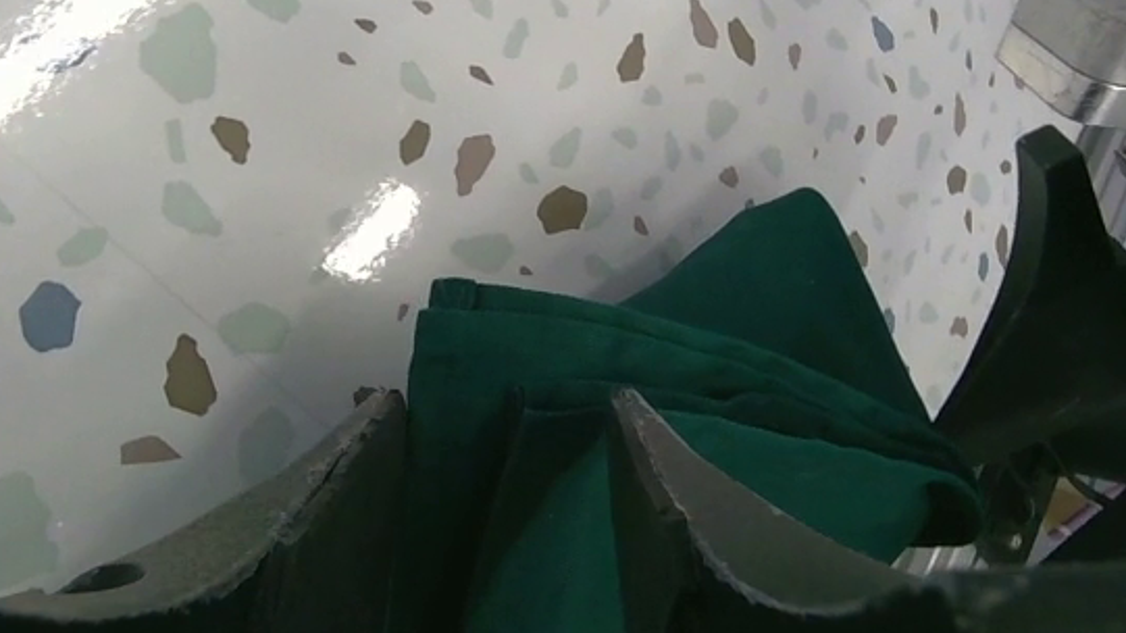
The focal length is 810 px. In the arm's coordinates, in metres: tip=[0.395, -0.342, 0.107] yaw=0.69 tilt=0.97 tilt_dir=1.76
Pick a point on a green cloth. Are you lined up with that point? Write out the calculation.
Green cloth: pixel (721, 363)
Where the gripper would land, going straight down: (472, 388)
Offset right in the picture ≈ 0.069 m
Offset up in the picture ≈ -0.001 m
Picture right, in the arm's axes = (cos(yaw), sin(yaw)) = (cos(0.69), sin(0.69)) = (0.771, 0.637)
Picture up, in the arm's axes = (-sin(yaw), cos(yaw)) = (-0.637, 0.771)
Move = offset right × picture right + offset up × picture up = 0.069 × (0.771, 0.637) + (-0.001) × (-0.637, 0.771) = (0.054, 0.043) m
New position = tip + move = (0.395, -0.342) + (0.054, 0.043) = (0.449, -0.299) m
Length of the move = √(0.054² + 0.043²) = 0.069 m
Lined up (within 0.02 m)? 0.069 ≥ 0.02, so no
